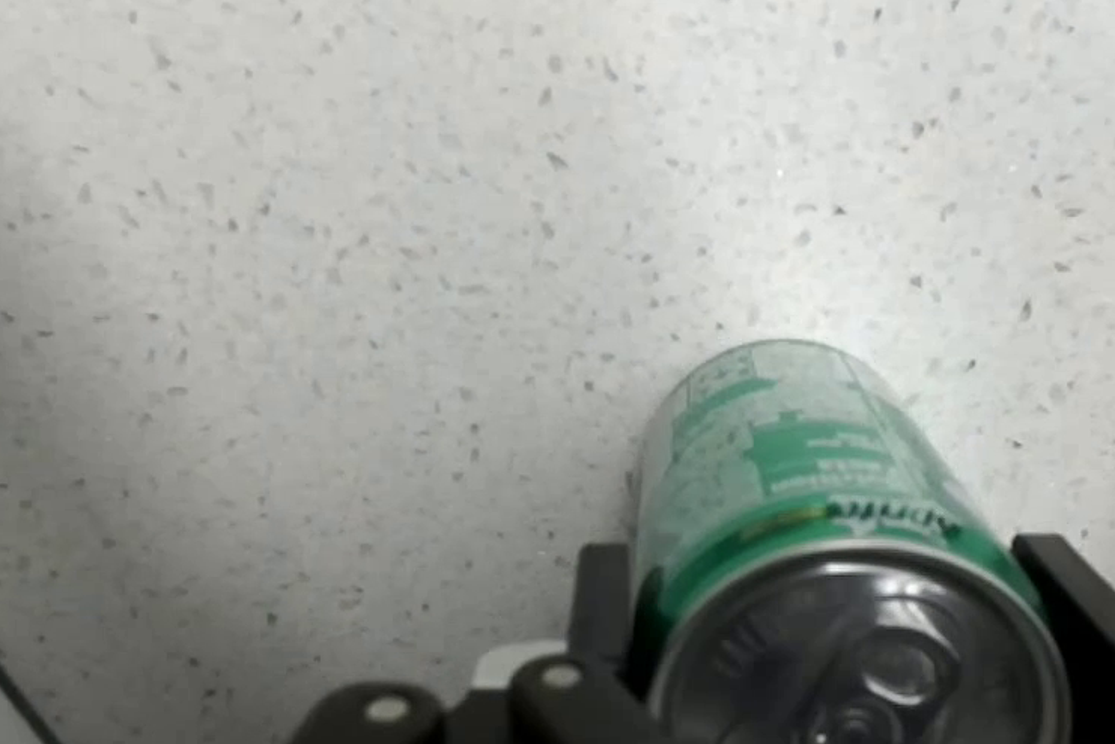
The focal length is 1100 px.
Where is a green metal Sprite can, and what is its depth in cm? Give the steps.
Location: (846, 643)
Opposite edges: (638, 588), (1032, 588)
Span in the image = 1032 - 638 = 394 px
Actual span ≈ 5.1 cm
Distance from the camera = focal length × actual span / span in the image = 1100 × 5.1 / 394 = 14.2 cm
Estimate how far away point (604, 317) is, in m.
0.227
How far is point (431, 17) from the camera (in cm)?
20.7
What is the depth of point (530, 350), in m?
0.230
